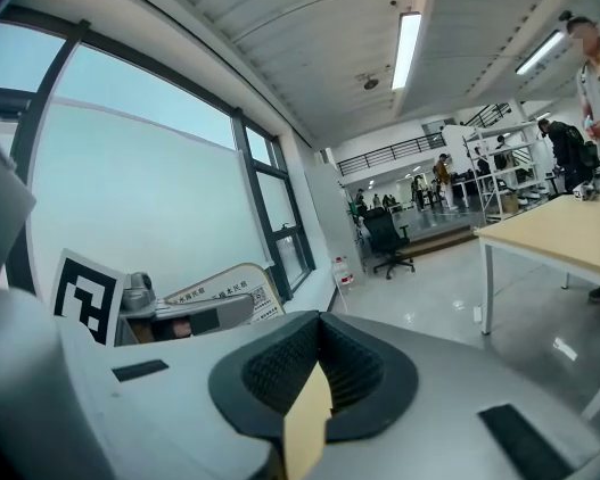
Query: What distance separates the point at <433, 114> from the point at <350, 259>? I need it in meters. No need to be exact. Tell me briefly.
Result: It comes to 3.4 meters.
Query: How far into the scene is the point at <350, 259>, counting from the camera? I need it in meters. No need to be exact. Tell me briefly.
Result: Looks like 2.3 meters.
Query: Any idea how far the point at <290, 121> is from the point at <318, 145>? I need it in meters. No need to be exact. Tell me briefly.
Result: Somewhere around 1.2 meters.
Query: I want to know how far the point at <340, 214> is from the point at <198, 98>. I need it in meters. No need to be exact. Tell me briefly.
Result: approx 2.1 meters
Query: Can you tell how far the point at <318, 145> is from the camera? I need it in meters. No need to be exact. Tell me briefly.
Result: Looks like 3.3 meters.
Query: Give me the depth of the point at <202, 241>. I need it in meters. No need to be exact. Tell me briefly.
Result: Estimated at 1.1 meters.
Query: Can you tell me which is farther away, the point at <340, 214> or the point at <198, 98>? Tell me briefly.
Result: The point at <340, 214>.
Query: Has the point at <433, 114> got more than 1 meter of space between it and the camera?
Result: Yes.
